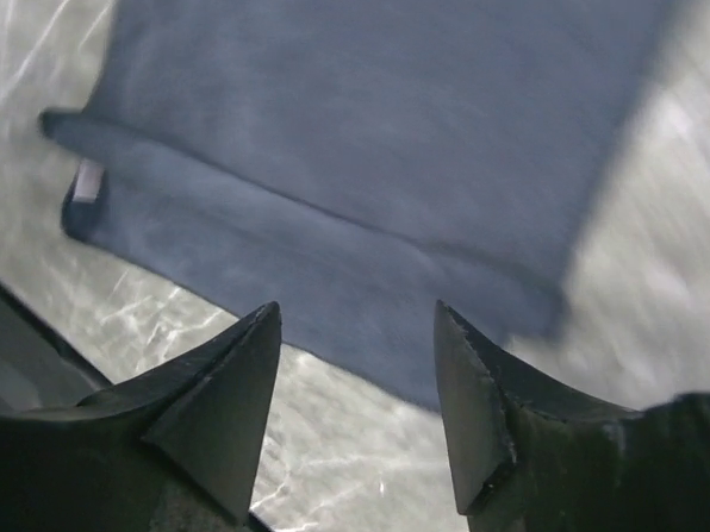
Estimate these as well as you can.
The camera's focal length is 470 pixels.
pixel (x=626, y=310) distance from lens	20.7 centimetres
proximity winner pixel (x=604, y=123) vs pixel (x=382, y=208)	pixel (x=604, y=123)
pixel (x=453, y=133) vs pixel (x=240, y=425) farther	pixel (x=453, y=133)
